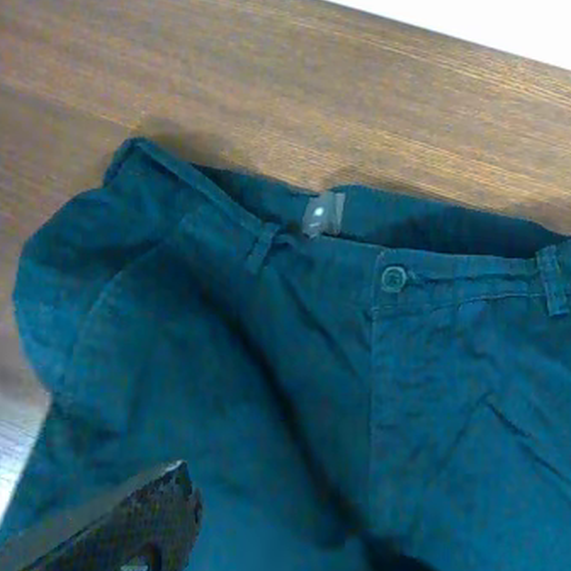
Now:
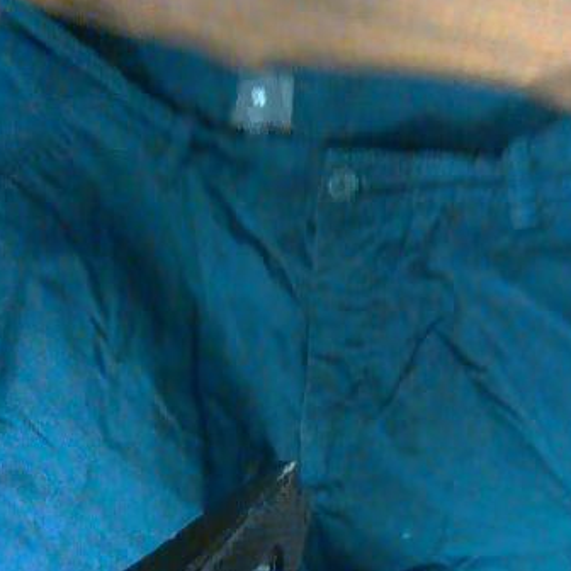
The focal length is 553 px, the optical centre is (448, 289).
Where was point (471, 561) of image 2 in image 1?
out of view
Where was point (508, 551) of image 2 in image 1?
out of view
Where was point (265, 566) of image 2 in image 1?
on the gripper
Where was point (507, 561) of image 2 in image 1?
out of view
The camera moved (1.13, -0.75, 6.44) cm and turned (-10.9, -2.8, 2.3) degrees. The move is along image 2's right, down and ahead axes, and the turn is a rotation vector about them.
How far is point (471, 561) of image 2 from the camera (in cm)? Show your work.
Match in image 1: out of view, so can't triangulate
Estimated depth: about 29.1 cm
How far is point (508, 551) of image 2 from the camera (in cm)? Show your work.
Match in image 1: out of view, so can't triangulate
Estimated depth: about 28.4 cm
